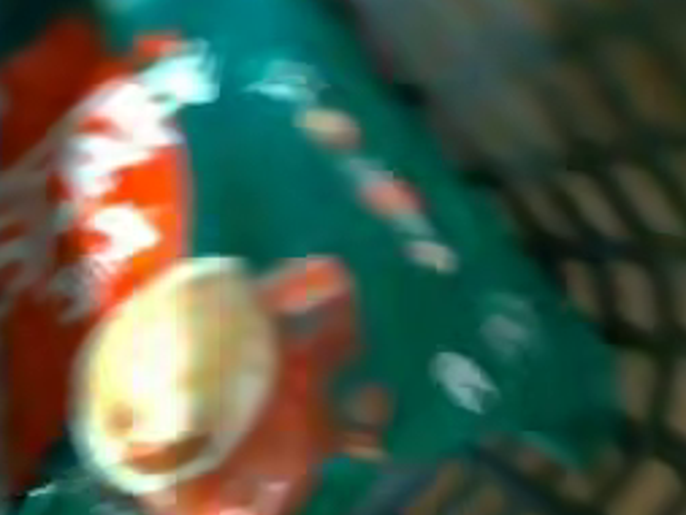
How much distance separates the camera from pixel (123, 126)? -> 0.226 m
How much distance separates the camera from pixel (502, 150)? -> 0.274 m
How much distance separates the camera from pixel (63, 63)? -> 0.246 m
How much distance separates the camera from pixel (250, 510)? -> 0.192 m
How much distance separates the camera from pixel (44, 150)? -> 0.228 m
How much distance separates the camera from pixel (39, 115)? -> 0.236 m
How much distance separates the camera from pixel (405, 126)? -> 0.234 m
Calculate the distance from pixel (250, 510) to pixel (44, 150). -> 0.108 m
